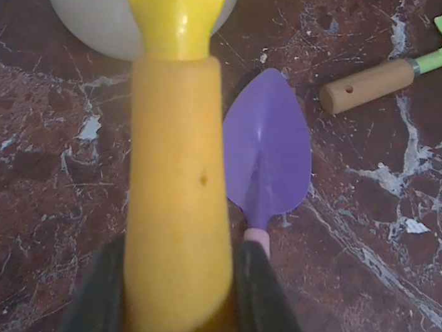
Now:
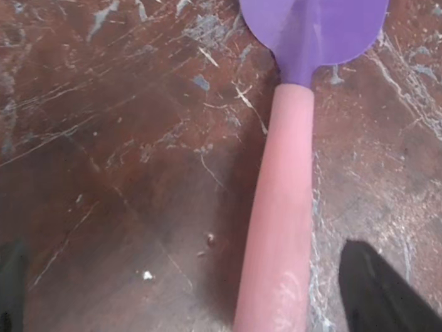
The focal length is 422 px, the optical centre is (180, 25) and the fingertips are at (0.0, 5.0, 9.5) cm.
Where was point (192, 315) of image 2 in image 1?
out of view
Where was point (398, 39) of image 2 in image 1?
[324, 191]
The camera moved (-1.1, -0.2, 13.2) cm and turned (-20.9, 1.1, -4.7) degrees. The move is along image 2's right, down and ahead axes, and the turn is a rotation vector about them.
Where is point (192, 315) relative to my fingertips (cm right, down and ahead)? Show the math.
In image 1: out of view, so can't triangulate
Estimated depth ≈ 17.3 cm
Right of the camera ≈ 0.5 cm
Down from the camera ≈ 11.1 cm
Offset = (right, down, depth) - fingertips = (0.5, 11.1, 17.3) - (0.0, 5.0, 9.5) = (0.5, 6.1, 7.8) cm
Between the fingers? no
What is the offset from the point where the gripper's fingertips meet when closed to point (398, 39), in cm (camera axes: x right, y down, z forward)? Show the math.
In image 1: (324, 191)
Lens distortion: small
Without the rotation = (324, 191) rotated by (20.9, -1.1, 4.7) degrees = (298, 39)
Parallax in x = 298 - 398 = -100 px
Pixels from centre = 298 - 180 = 118 px
Depth = (focal length * move right - pixels from centre * move ahead) / parallax = (422 * (-1.1) - 118 * 13.2) / (-100) = (-464.2 - 1557.6) / (-100) = -2021.8 / (-100) = 20.2 cm
Right of the camera = (x - centre x) * depth / focal length = (398 - 180) * 20.2 / 422 = 10.4 cm
Down from the camera = (y - centre y) * depth / focal length = (39 - 25) * 20.2 / 422 = 0.7 cm
Offset = (right, down, depth) - fingertips = (10.4, 0.7, 20.2) - (0.0, 5.0, 9.5) = (10.4, -4.3, 10.7) cm
Between the fingers? no
